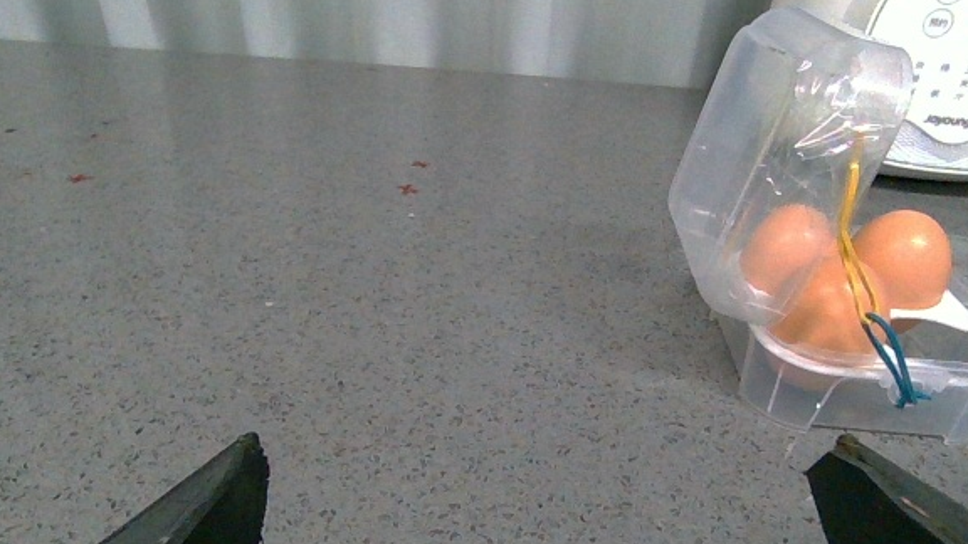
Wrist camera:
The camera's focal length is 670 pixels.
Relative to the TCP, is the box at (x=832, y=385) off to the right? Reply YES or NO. YES
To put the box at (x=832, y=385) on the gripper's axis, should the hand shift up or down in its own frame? down
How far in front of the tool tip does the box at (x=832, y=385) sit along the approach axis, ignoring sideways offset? 5 in
